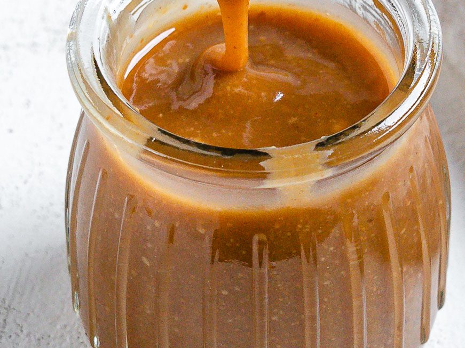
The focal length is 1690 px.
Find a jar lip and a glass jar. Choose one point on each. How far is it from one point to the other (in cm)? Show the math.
Jar lip: pixel (294, 154), depth ≈ 30.7 cm
Glass jar: pixel (258, 220), depth ≈ 31.7 cm
Gap in the image plane ≈ 1.4 cm
Depth gap = 31.7 - 30.7 = 1.0 cm
Distance = √(gap in the image plane² + depth gap²) = √(1.4² + 1.0²) = 1.7 cm
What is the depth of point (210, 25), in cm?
36.8
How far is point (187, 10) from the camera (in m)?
0.372
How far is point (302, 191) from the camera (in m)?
0.316
